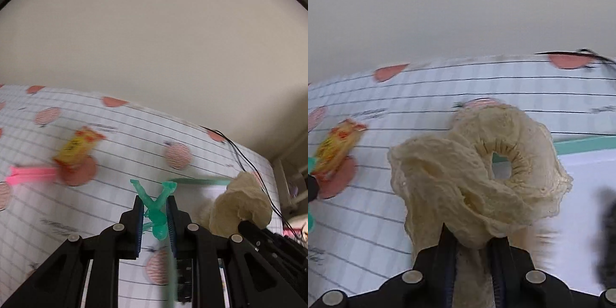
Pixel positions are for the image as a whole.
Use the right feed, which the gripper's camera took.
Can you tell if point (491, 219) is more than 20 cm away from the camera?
Nope

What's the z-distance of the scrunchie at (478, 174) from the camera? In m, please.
0.102 m

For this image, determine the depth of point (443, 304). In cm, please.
6.8 cm

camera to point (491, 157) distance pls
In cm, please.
11.7 cm

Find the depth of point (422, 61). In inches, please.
16.1 in

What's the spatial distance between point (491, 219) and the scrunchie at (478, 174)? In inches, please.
0.7 in

